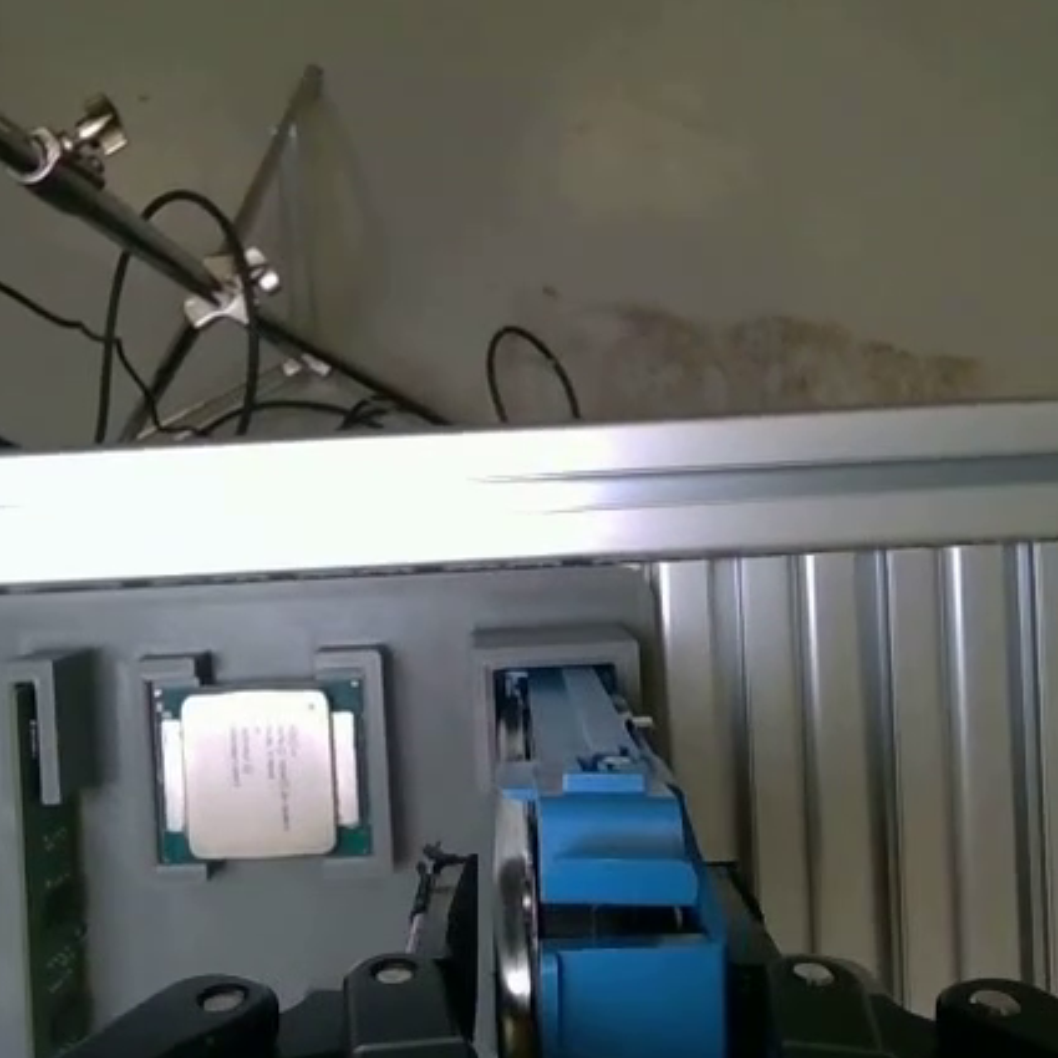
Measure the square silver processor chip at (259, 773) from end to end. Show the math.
Actual span ~ 4.3 cm
Endpoints: (255, 690), (264, 856)
Span in the image = sqrt((264 - 255)**2 + (856 - 690)**2) = 166 px
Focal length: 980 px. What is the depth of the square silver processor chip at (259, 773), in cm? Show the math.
Depth = focal length * actual span / span in the image = 980 * 4.3 / 166 = 25.4 cm
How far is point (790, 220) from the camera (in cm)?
111.7
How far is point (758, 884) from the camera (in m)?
0.27
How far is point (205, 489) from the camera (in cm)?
26.5
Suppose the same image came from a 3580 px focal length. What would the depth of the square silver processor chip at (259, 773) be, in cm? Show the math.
Depth = focal length * actual span / span in the image = 3580 * 4.3 / 166 = 92.7 cm
